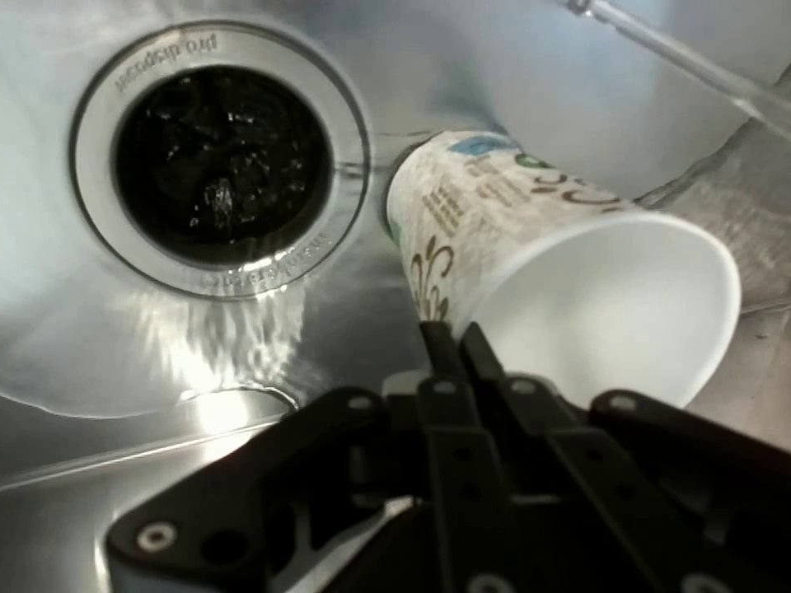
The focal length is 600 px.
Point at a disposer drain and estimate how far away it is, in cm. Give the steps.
Location: (222, 165)
Endpoints: (87, 92), (350, 224)
Apparent span = √((350 - 87)² + (224 - 92)²) = 294 px
Actual span ≈ 11.7 cm
Depth = focal length · actual span / apparent span = 600 · 11.7 / 294 = 23.9 cm
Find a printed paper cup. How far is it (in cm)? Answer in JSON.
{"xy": [513, 215], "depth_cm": 16.1}
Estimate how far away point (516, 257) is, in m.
0.148
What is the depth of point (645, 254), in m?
0.175
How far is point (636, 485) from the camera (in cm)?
9.0
